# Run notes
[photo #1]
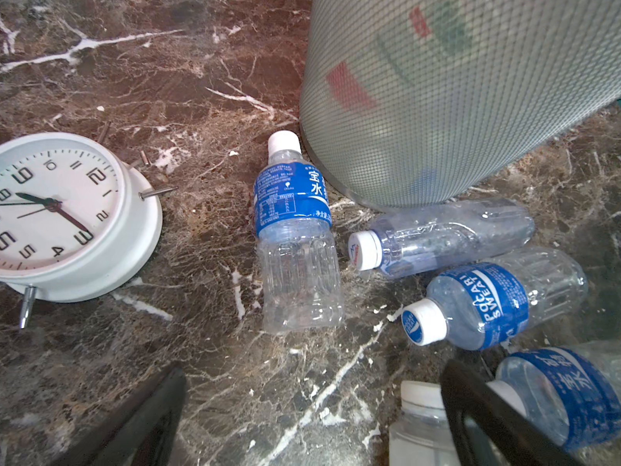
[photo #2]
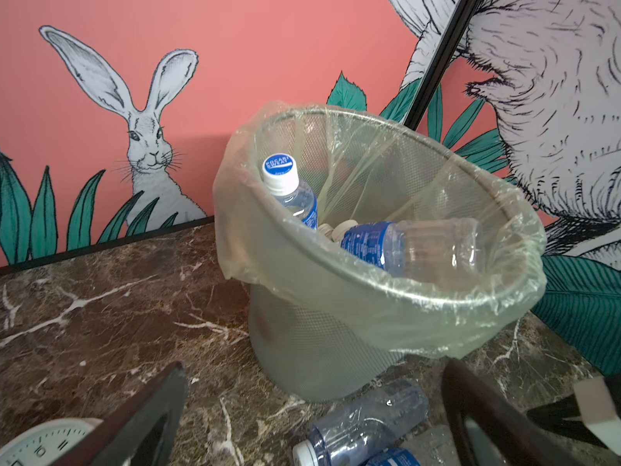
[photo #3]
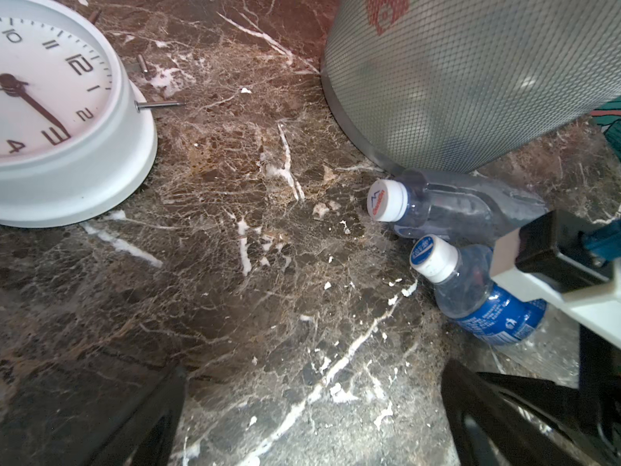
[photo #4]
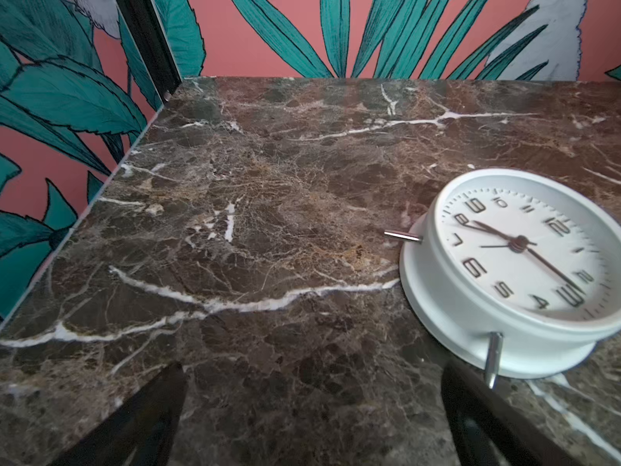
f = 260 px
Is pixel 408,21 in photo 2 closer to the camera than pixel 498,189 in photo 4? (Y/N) N
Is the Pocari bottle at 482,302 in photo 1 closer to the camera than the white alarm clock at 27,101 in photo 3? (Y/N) N
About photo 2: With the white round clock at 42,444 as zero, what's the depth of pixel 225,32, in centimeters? 13.4
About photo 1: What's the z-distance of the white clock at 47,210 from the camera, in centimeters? 18.2
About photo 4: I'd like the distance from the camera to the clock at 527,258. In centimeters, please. 14.6
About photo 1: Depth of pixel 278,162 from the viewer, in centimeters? 21.2
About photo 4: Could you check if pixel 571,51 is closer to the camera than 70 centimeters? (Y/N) Y
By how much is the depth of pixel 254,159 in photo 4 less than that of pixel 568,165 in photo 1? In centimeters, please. 9.8
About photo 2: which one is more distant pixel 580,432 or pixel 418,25 pixel 418,25
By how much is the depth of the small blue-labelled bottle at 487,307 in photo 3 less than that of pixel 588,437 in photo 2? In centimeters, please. 5.8
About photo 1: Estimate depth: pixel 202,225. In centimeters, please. 24.2
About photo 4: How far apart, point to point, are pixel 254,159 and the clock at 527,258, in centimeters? 23.3
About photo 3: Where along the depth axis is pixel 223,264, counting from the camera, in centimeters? 18.4
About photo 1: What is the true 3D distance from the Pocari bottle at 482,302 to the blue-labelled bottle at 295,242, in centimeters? 15.2
